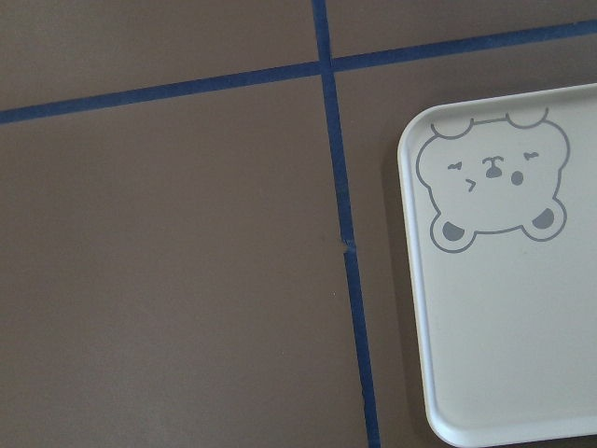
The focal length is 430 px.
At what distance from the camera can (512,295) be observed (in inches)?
13.16

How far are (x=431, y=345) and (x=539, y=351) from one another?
0.084m

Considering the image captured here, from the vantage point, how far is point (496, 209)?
1.078ft

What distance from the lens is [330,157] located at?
33.1cm

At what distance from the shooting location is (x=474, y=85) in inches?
12.59

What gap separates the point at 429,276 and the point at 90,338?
0.915ft

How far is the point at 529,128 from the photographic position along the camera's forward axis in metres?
0.320

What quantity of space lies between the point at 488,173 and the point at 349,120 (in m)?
0.111

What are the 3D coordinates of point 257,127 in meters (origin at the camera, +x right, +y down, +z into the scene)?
(-0.031, -0.075, 0.330)

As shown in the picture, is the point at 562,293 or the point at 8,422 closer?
the point at 562,293

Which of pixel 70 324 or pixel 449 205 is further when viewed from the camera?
pixel 70 324

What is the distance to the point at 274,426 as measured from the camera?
1.179 ft

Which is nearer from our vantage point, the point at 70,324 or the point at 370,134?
the point at 370,134

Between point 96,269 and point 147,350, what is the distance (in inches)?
3.07

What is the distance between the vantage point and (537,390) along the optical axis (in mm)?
342

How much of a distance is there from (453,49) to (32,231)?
0.355 meters

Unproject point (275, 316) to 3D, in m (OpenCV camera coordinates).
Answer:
(-0.019, 0.073, 0.348)

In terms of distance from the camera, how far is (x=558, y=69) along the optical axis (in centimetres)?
31.6

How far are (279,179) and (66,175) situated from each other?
16.8cm

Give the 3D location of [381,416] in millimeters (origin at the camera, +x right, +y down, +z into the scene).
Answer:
(67, 155, 354)

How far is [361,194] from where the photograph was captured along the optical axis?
333 millimetres
